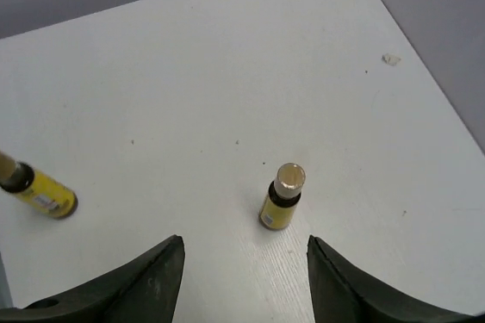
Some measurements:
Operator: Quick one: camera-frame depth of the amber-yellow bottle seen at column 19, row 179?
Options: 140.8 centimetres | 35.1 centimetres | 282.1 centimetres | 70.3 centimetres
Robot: 35.1 centimetres
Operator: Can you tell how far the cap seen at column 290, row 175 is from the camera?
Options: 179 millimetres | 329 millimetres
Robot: 329 millimetres
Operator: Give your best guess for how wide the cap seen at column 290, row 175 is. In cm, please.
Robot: 2.6 centimetres
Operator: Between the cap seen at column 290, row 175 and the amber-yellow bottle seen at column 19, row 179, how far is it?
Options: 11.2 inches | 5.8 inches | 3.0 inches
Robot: 11.2 inches
